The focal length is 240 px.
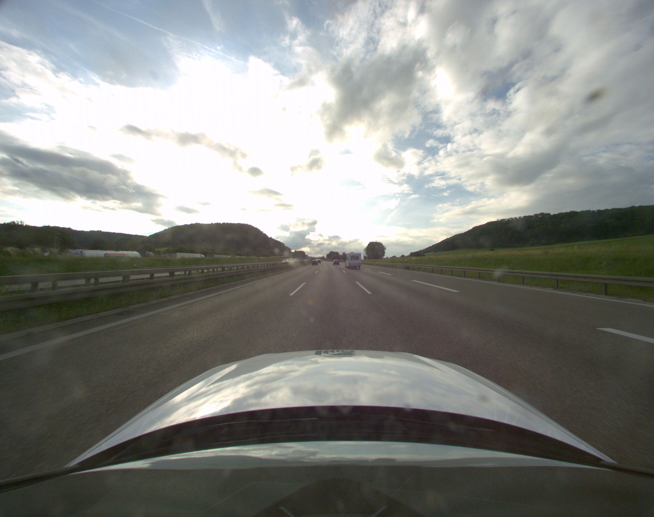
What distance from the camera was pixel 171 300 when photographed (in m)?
9.50

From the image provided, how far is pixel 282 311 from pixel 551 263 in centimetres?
2148

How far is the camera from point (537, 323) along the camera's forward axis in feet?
17.8

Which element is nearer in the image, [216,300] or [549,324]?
[549,324]

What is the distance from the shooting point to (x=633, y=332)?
184 inches

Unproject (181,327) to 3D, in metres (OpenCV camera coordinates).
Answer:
(-3.49, 1.62, 5.68)

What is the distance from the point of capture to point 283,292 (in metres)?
11.5

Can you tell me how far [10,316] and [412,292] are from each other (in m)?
11.8

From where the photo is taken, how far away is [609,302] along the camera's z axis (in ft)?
25.1

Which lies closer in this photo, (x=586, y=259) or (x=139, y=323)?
(x=139, y=323)

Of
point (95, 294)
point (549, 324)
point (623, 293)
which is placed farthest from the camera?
point (623, 293)

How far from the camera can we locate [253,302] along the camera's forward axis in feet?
29.5

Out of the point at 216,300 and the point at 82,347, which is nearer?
the point at 82,347

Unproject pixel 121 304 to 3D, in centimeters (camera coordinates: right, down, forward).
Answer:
(-674, 151, 784)

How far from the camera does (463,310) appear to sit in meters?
6.91

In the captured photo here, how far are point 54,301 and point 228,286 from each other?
877 cm

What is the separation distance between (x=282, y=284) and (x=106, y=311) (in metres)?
8.80

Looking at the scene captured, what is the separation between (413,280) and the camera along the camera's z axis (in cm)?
1657

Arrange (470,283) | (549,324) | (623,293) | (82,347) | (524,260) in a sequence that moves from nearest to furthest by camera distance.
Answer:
(82,347) → (549,324) → (623,293) → (470,283) → (524,260)

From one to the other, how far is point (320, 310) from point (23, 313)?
7037 millimetres

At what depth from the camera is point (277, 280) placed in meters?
18.6

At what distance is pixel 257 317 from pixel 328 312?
1.94 meters

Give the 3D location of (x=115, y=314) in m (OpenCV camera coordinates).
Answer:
(-6.33, 1.66, 7.17)
